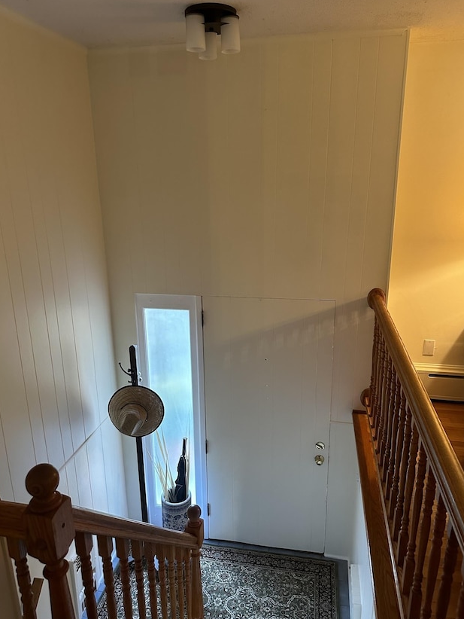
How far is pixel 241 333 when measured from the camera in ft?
9.92

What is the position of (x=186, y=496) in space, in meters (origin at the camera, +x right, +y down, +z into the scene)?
(-0.32, 1.31, 3.28)

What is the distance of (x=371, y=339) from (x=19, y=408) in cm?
199

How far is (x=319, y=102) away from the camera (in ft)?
8.38

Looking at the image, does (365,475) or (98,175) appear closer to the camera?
(365,475)

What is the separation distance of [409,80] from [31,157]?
213cm

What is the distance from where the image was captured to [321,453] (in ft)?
10.3

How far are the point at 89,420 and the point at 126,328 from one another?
65 cm

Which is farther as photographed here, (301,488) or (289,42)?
(301,488)

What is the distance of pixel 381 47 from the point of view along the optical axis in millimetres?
2420

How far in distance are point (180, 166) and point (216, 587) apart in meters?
2.77

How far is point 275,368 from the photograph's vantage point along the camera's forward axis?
3051mm

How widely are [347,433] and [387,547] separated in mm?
1215

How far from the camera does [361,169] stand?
2.61 meters

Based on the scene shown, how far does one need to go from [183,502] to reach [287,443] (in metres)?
0.84

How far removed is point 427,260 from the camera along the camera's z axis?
2961 mm

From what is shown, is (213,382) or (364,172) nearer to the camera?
(364,172)

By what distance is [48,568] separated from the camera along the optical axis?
1.12 meters

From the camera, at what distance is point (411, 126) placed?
2.75 metres

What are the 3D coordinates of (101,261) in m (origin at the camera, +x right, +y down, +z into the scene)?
(-0.84, -0.31, 2.99)

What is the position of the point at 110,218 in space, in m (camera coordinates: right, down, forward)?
(-0.78, -0.58, 2.97)
